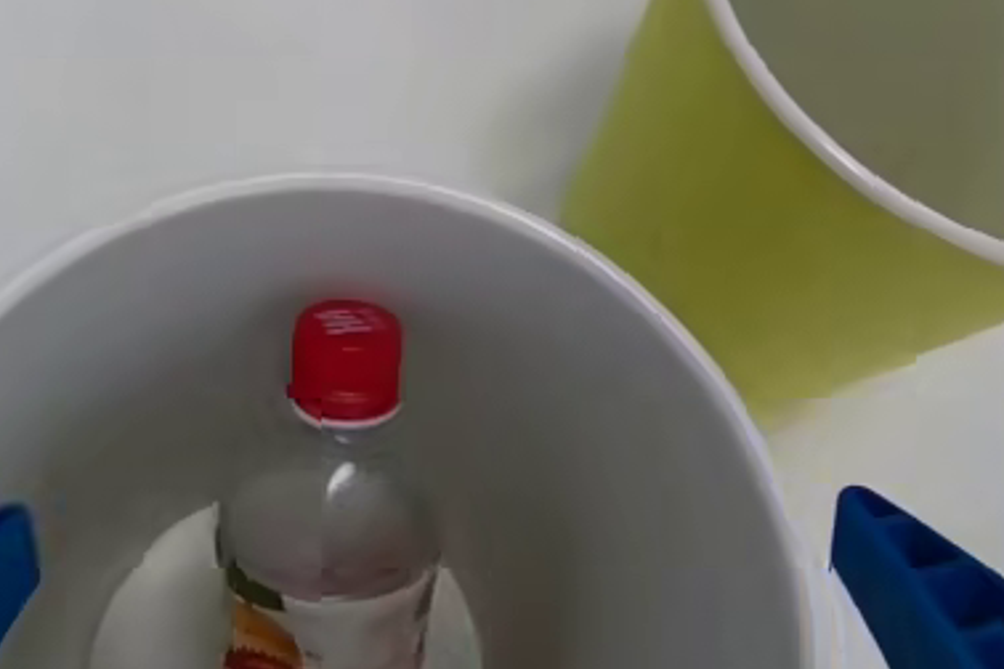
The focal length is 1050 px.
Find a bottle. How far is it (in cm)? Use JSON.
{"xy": [328, 561], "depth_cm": 29.4}
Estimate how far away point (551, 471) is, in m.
0.315
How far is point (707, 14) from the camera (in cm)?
30.6
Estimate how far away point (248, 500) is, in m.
0.305
